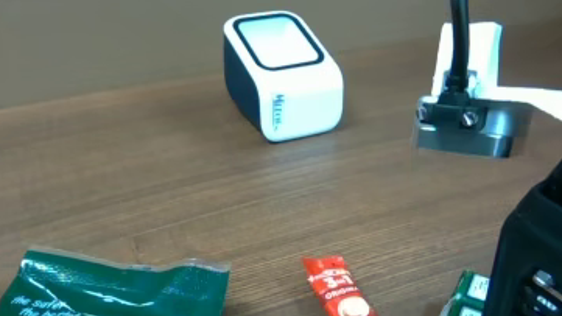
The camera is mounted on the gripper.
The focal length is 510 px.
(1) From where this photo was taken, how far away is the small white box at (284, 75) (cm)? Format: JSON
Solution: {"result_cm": 46.2}
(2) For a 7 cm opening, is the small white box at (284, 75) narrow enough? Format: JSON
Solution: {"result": false}
